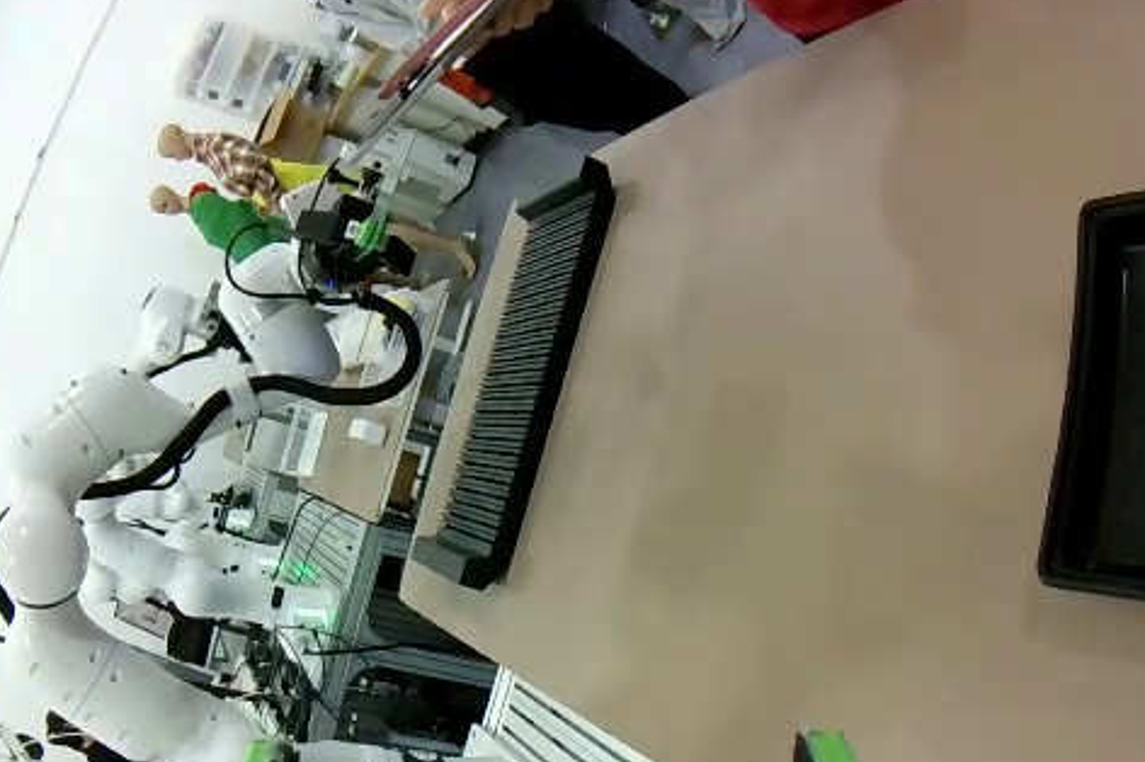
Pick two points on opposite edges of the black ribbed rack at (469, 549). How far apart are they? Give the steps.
Physical span ~ 48.2 cm
Edge pixels: (453, 579), (587, 159)
Span in the image = sqrt((587 - 453)**2 + (579 - 159)**2) = 441 px
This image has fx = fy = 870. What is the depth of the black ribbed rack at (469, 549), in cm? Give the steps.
Distance from the camera = focal length * physical span / span in the image = 870 * 48.2 / 441 = 95.1 cm
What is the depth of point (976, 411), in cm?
43.1
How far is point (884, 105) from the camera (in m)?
0.548
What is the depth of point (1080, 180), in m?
0.387
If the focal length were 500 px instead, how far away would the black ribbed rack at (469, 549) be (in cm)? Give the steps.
Distance from the camera = focal length * physical span / span in the image = 500 * 48.2 / 441 = 54.6 cm
